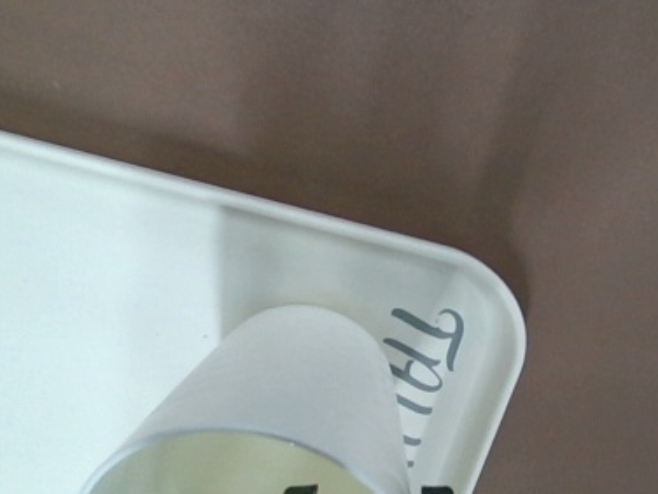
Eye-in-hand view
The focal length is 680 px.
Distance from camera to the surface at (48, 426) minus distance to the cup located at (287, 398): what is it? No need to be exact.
Roughly 9 centimetres farther from the camera.
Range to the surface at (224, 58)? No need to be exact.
About 20 centimetres from the camera.
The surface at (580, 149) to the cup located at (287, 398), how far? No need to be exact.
Best guess: 11 centimetres.
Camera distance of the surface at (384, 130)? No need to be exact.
I'd estimate 20 centimetres.
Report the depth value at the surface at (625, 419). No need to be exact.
Depth: 22 centimetres.
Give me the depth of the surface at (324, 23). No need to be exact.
19 centimetres.
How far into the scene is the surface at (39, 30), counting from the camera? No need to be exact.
Maybe 20 centimetres.
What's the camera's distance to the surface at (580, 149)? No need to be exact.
Depth: 20 centimetres.
